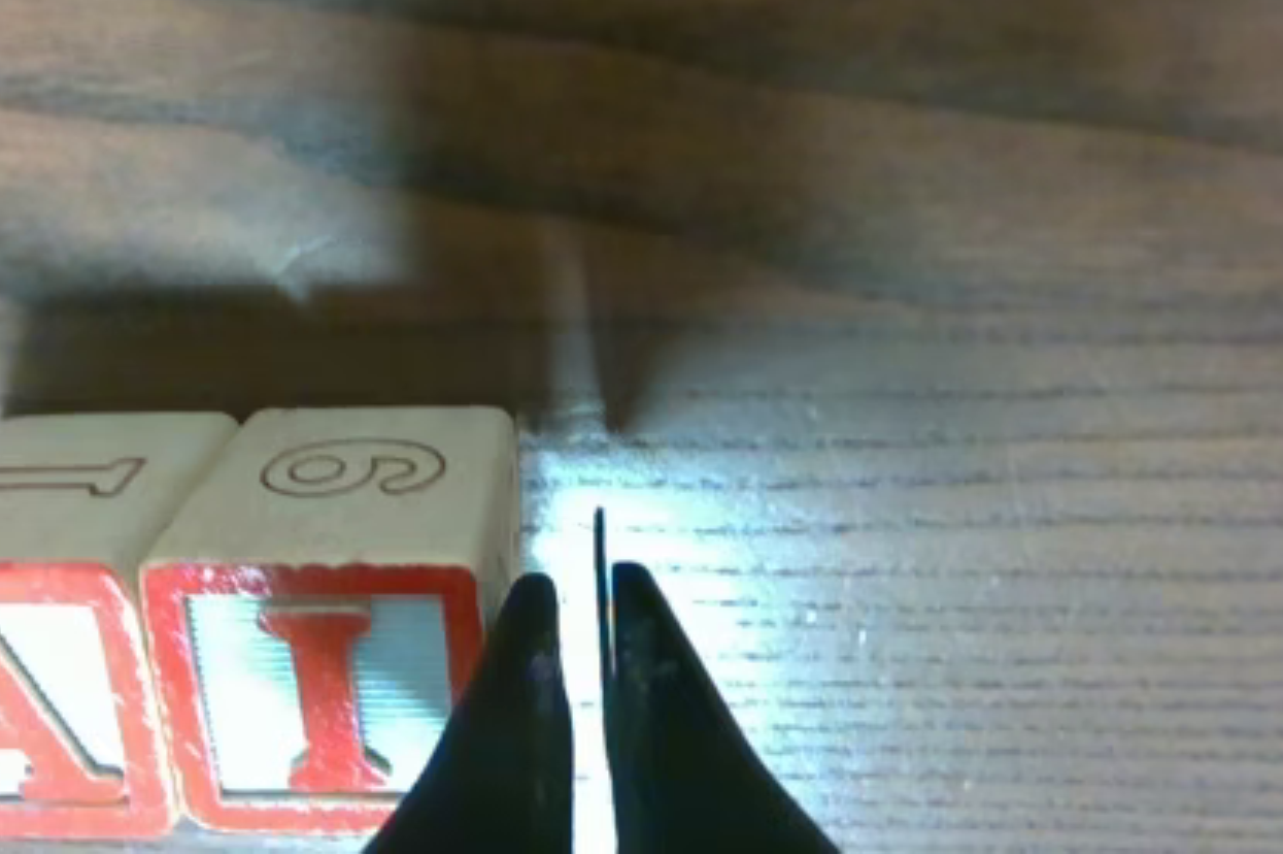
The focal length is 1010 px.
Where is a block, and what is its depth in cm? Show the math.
Position in the image: (332, 558)
Opposite edges: (149, 620), (483, 620)
Size in the image = 483 - 149 = 334 px
True size ≈ 2.9 cm
Depth = focal length * true size / size in the image = 1010 * 2.9 / 334 = 8.8 cm
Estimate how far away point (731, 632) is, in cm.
11.9
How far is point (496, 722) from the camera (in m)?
0.068
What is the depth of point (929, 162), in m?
0.101
